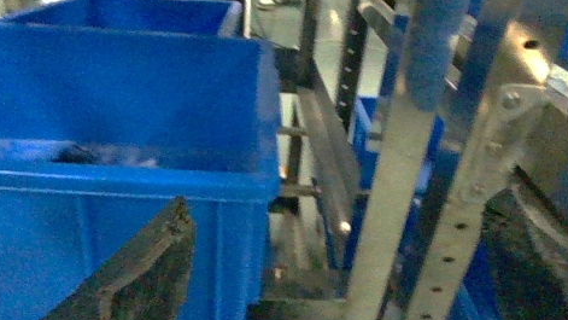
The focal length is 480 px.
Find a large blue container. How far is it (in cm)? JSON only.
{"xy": [98, 9], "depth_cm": 107.9}
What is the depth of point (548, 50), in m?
0.36
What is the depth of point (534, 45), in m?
0.36
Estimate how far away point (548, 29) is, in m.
0.35
